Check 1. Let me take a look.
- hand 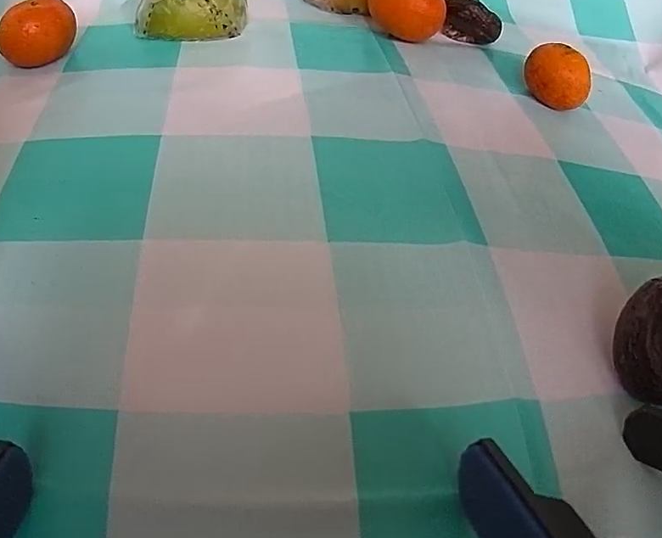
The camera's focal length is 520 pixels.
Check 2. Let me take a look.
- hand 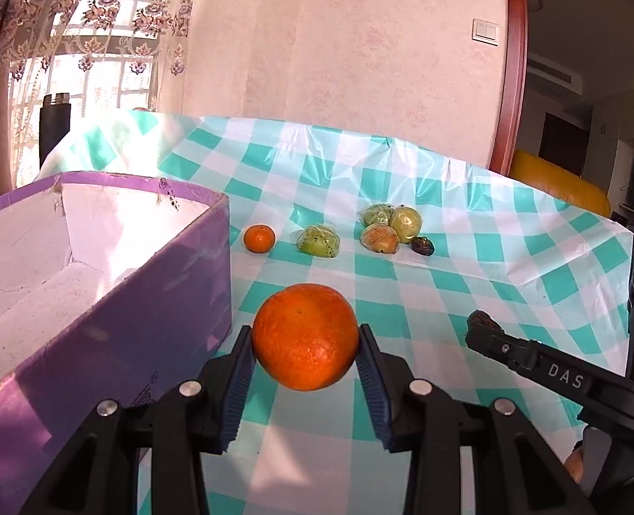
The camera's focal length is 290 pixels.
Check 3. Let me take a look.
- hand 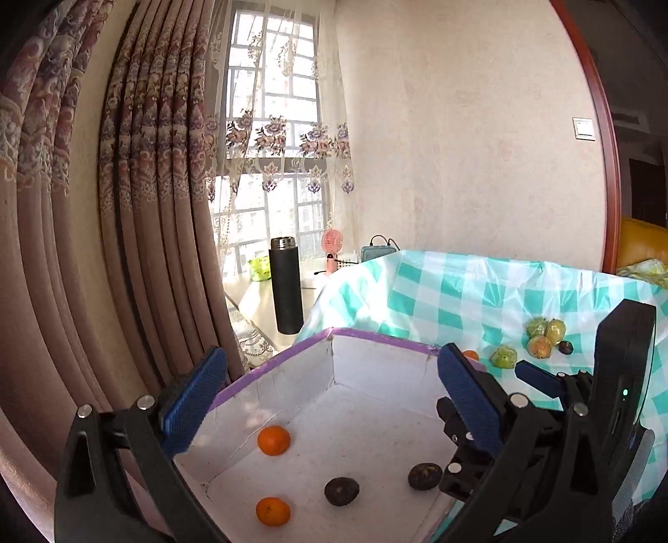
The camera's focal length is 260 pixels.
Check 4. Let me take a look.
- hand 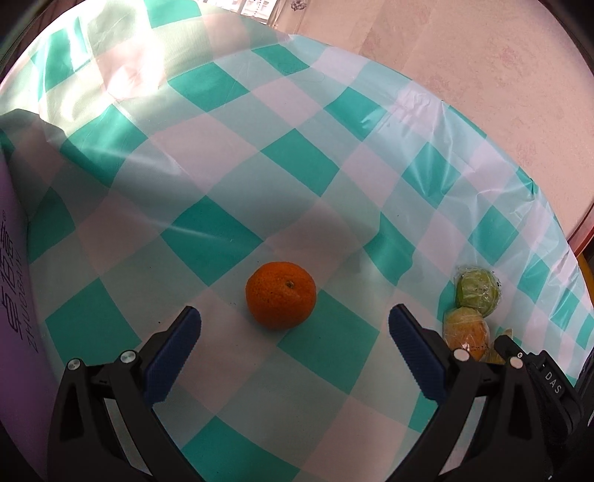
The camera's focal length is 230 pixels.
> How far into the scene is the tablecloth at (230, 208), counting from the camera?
143 mm
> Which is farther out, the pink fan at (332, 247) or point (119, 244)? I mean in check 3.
the pink fan at (332, 247)
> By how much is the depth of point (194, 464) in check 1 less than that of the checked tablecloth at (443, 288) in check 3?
472 mm
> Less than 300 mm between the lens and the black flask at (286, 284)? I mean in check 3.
no
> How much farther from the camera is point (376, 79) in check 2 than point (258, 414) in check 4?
740 mm
